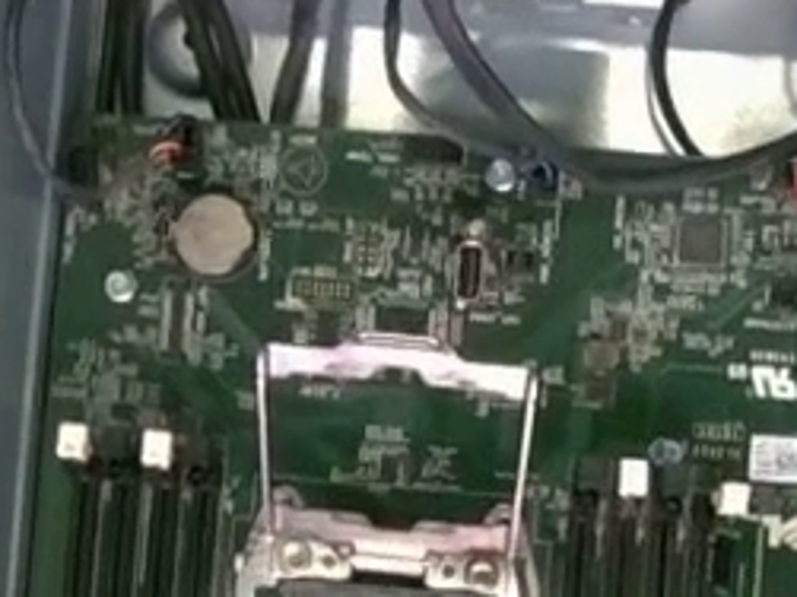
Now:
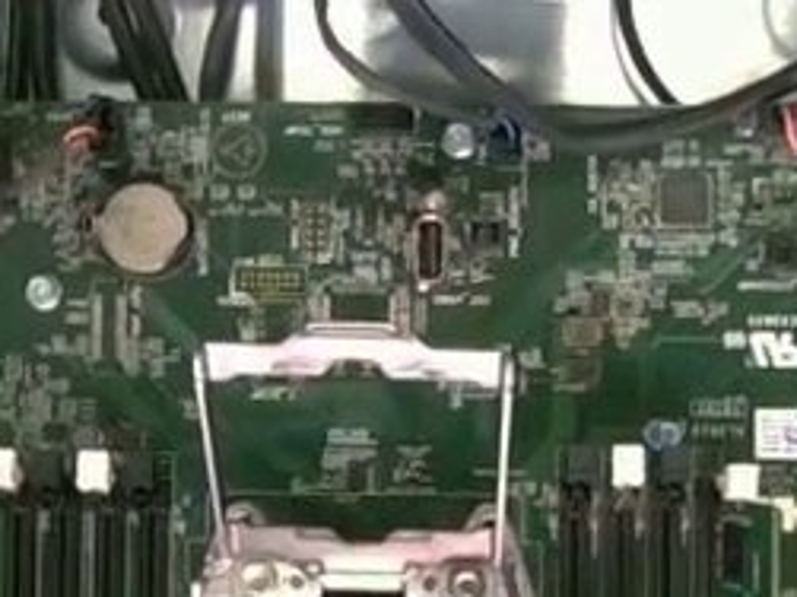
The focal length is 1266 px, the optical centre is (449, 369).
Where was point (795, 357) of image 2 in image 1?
[791, 390]
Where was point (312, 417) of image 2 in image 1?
[353, 415]
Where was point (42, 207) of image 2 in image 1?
[125, 210]
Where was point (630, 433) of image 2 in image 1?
[637, 449]
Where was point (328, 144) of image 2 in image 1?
[384, 170]
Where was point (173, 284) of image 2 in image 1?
[236, 286]
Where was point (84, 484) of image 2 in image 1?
[147, 459]
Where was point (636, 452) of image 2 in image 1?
[641, 466]
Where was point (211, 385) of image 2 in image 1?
[270, 381]
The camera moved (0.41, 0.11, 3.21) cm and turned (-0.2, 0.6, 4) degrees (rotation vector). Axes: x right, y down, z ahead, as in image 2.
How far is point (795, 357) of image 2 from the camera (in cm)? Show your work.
Match in image 1: (791, 390)
Lens distortion: small
Without the rotation = (791, 390) rotated by (0.2, -0.6, -4) degrees = (777, 362)
Shift in x = 777 - 795 = -18 px
Pixels from centre = 777 - 449 = 328 px
Depth = (focal length * move right - pixels from centre * move ahead) / shift = (1266 * 0.41 - 328 * 3.21) / (-18) = (519.06 - 1052.88) / (-18) = -533.82 / (-18) = 29.7 cm
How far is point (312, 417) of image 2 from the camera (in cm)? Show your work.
Match in image 1: (353, 415)
Lens distortion: small
Without the rotation = (353, 415) rotated by (0.2, -0.6, -4) degrees = (343, 418)
Shift in x = 343 - 312 = 31 px
Pixels from centre = 343 - 449 = -106 px
Depth = (focal length * move right - pixels from centre * move ahead) / shift = (1266 * 0.41 - (-106) * 3.21) / 31 = (519.06 - (-340.26)) / 31 = 859.32 / 31 = 27.7 cm
